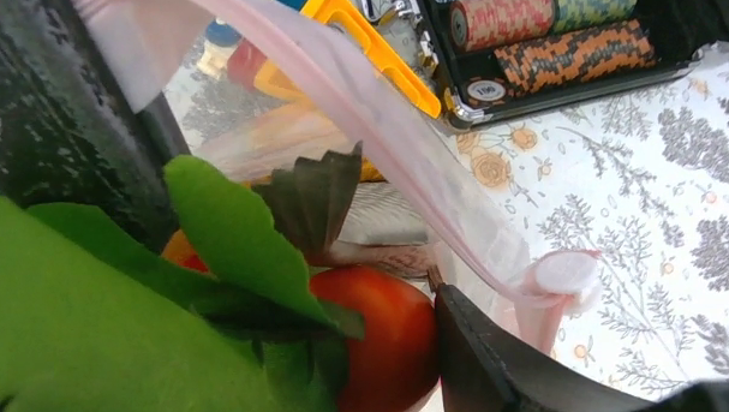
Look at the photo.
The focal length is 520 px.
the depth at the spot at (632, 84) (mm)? 398mm
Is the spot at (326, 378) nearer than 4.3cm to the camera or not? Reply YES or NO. NO
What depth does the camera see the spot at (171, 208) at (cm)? 7cm
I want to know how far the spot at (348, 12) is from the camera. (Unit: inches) 15in
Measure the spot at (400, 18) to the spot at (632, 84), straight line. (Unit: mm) 186mm
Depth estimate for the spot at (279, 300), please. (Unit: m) 0.08m
